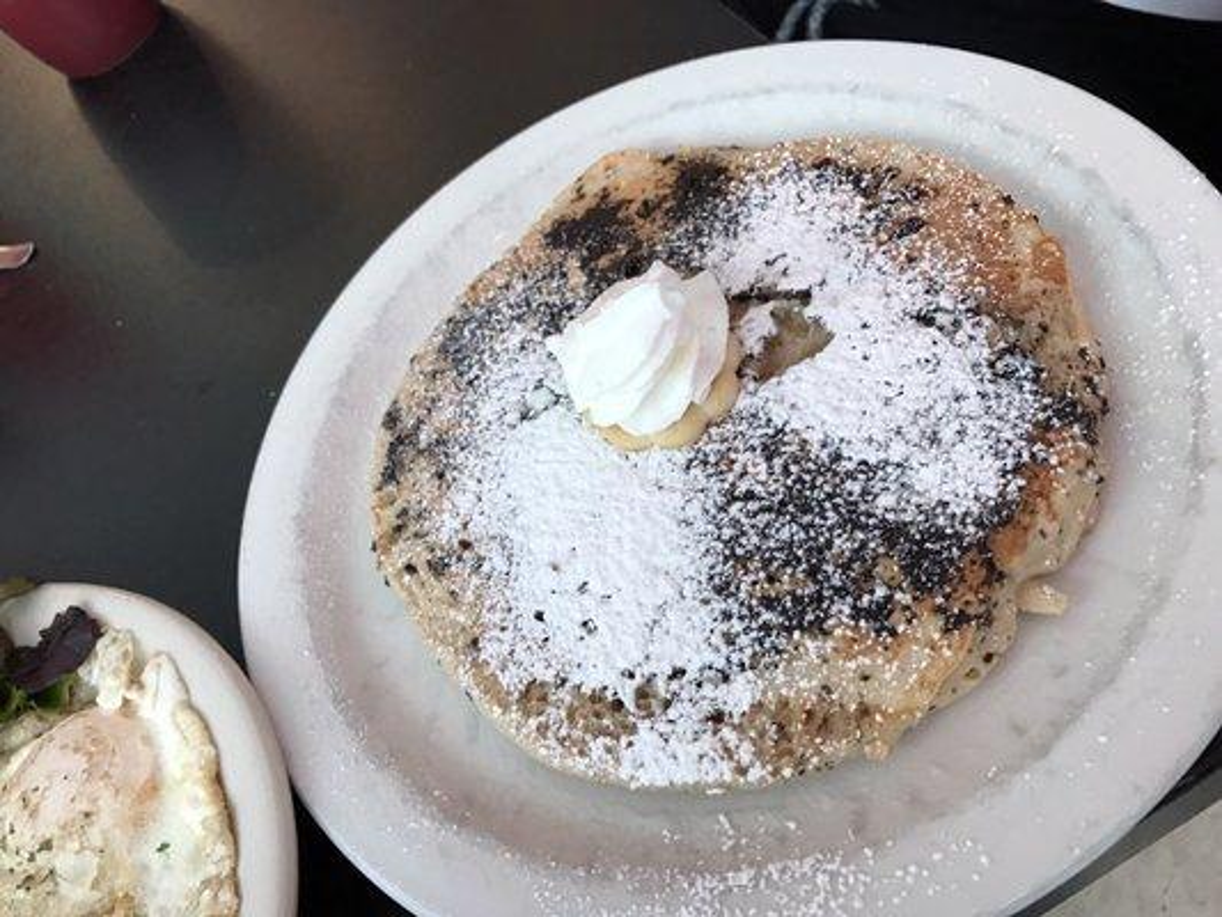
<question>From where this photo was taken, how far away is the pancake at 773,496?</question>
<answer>0.509 metres</answer>
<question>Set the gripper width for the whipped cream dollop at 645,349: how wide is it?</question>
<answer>0.051 metres</answer>
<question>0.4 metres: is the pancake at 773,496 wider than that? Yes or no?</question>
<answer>no</answer>
